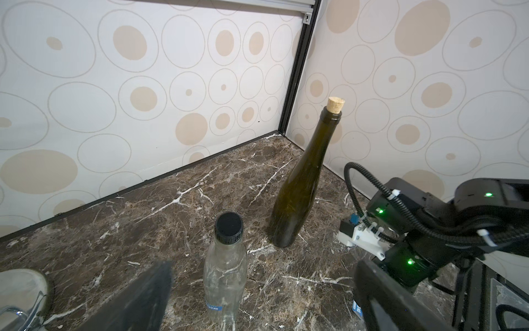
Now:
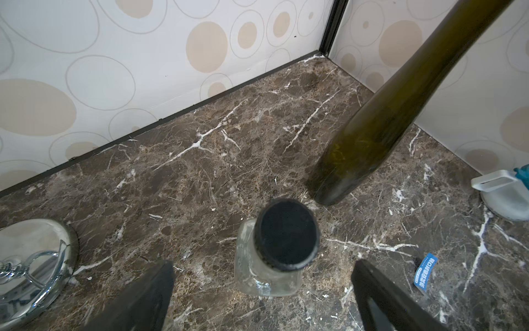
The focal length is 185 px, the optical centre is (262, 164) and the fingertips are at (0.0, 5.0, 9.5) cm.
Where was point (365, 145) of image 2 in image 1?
[295, 196]
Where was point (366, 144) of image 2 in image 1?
[296, 195]
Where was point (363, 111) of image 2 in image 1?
[292, 174]
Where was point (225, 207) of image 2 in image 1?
[197, 253]
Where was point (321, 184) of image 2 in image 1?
[275, 229]
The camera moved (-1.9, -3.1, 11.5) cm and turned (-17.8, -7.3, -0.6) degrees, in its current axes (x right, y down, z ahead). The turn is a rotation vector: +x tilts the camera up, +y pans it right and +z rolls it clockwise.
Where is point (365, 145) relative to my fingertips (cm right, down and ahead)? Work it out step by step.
Match in image 1: (295, 196)
Lens distortion: small
Corrected for the turn = (295, 196) rotated by (17.8, 7.3, 0.6) degrees = (320, 139)
Shift in x = 320 - 365 = -45 px
Pixels from centre = 320 - 262 = 58 px
Depth = (focal length · move right - pixels from centre · move ahead) / shift = (185 · (-1.9) - 58 · 11.5) / (-45) = (-351.5 - 667) / (-45) = -1018.5 / (-45) = 22.6 cm
Right of the camera = (x - centre x) · depth / focal length = (365 - 262) · 22.6 / 185 = 12.6 cm
Down from the camera = (y - centre y) · depth / focal length = (145 - 164) · 22.6 / 185 = -2.3 cm
From the fingertips = (right, down, depth) - fingertips = (12.6, -2.3, 22.6) - (0.0, 5.0, 9.5) = (12.6, -7.3, 13.1) cm
Between the fingers? no
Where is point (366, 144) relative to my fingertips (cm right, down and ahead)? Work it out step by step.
Match in image 1: (296, 195)
Lens distortion: small
Corrected for the turn = (296, 195) rotated by (17.8, 7.3, 0.6) degrees = (321, 138)
Shift in x = 321 - 366 = -45 px
Pixels from centre = 321 - 262 = 59 px
Depth = (focal length · move right - pixels from centre · move ahead) / shift = (185 · (-1.9) - 59 · 11.5) / (-45) = (-351.5 - 678.5) / (-45) = -1030 / (-45) = 22.9 cm
Right of the camera = (x - centre x) · depth / focal length = (366 - 262) · 22.9 / 185 = 12.9 cm
Down from the camera = (y - centre y) · depth / focal length = (144 - 164) · 22.9 / 185 = -2.5 cm
From the fingertips = (right, down, depth) - fingertips = (12.9, -2.5, 22.9) - (0.0, 5.0, 9.5) = (12.9, -7.5, 13.4) cm
Between the fingers? no
